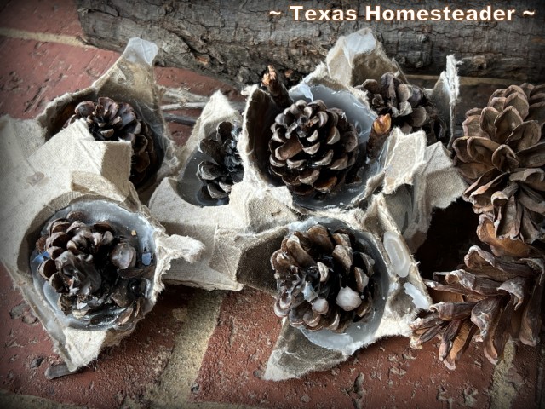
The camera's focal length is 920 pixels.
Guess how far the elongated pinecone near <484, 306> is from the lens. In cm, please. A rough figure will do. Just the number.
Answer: 37
